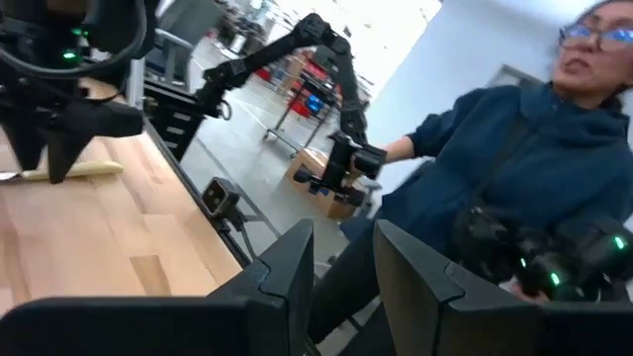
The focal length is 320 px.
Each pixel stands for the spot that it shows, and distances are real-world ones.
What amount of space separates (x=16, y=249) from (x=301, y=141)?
393.1 cm

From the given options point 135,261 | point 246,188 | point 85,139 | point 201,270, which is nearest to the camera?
point 85,139

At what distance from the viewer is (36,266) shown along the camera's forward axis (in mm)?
276

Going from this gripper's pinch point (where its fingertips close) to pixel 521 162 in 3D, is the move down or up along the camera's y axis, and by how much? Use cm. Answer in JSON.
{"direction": "up", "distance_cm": 5.2}

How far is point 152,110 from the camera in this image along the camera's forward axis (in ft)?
2.632

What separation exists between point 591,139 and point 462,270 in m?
0.643

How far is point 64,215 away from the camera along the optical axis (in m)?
0.338

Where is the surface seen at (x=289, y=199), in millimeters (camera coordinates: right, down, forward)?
(-272, 170, 2968)

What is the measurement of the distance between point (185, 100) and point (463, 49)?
11.456ft

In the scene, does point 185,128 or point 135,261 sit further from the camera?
point 185,128

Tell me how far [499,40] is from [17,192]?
402.4cm

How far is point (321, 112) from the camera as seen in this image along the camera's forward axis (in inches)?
167.75

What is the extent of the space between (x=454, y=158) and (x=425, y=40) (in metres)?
3.560

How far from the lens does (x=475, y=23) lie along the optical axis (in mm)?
3472

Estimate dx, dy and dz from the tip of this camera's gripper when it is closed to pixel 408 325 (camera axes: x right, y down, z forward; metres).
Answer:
(0.011, 0.015, -0.034)

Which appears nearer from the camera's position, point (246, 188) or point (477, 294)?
point (477, 294)

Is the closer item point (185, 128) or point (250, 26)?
point (185, 128)

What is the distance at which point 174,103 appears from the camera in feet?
2.721

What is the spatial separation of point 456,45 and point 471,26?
25.6cm

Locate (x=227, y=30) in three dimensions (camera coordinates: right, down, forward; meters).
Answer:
(-1.425, -2.367, 5.002)

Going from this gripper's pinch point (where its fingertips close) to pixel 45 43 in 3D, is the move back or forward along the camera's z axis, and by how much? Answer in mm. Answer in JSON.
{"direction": "forward", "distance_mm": 134}

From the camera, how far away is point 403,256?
78 mm

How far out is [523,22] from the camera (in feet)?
10.692

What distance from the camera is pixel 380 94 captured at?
386.0 centimetres

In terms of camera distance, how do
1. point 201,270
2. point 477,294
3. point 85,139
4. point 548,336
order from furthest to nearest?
point 201,270, point 85,139, point 477,294, point 548,336

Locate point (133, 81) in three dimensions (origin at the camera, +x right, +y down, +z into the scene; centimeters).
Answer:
(-39.6, -21.2, 67.7)

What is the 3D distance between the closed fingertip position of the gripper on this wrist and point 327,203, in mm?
2876
